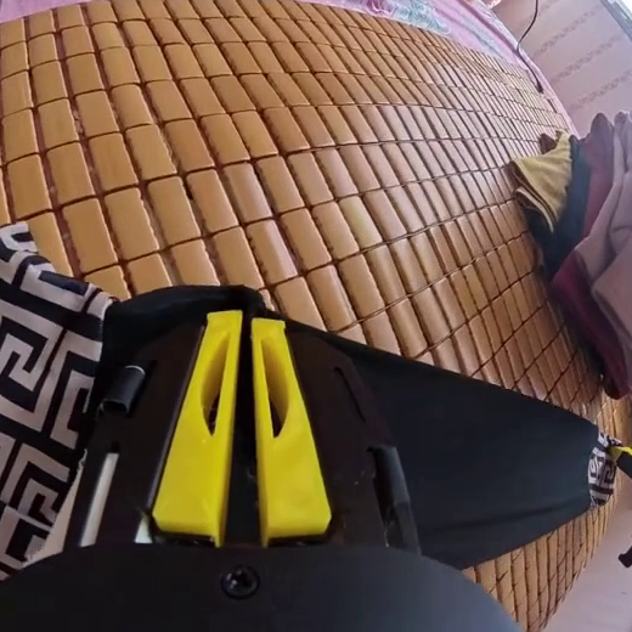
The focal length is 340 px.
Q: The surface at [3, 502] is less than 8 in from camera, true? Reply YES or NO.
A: YES
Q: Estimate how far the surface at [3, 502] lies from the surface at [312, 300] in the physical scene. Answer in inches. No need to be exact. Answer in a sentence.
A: Going straight from the surface at [312, 300] to the surface at [3, 502] covers 7 in.
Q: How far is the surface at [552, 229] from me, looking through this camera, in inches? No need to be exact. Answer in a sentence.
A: The surface at [552, 229] has a depth from the camera of 13 in.
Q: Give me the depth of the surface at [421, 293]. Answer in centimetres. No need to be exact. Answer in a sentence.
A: The surface at [421, 293] lies at roughly 23 cm from the camera.
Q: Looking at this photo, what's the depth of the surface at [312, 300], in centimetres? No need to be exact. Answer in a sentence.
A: The range from the camera to the surface at [312, 300] is 19 cm.
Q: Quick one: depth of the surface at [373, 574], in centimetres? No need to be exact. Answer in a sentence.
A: From the viewpoint of this photo, the surface at [373, 574] is 5 cm away.
